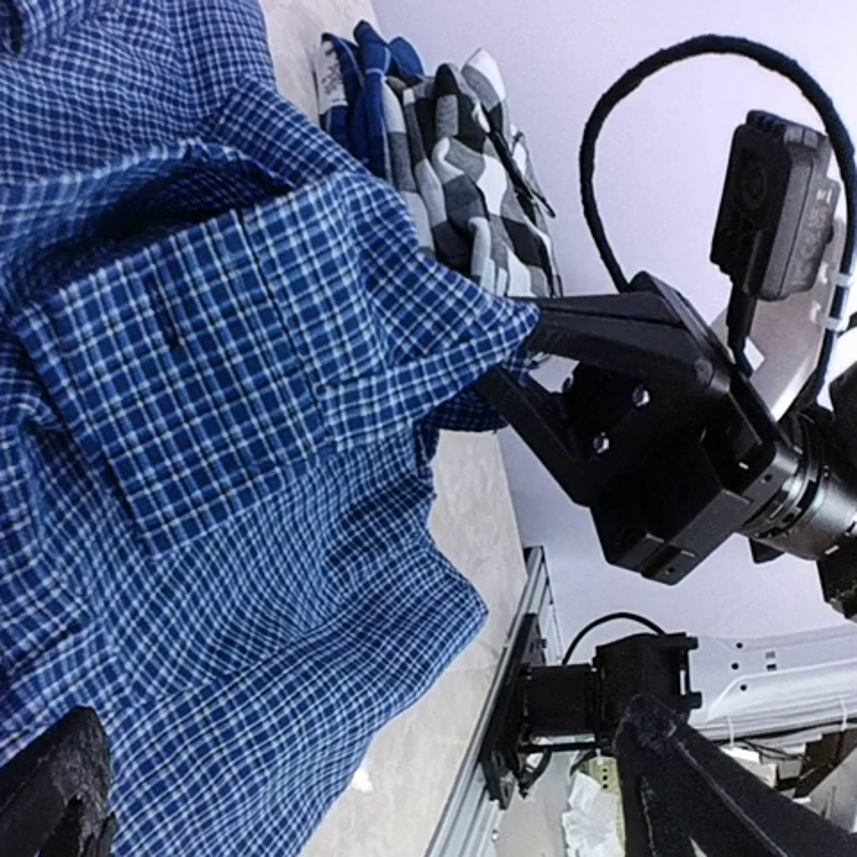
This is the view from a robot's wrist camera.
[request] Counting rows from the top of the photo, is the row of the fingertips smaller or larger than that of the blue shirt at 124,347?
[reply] Larger.
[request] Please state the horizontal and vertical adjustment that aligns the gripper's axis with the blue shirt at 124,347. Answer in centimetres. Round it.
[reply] Left 5 centimetres / up 4 centimetres.
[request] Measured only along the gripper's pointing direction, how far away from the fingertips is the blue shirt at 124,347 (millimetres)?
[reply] 67 millimetres.
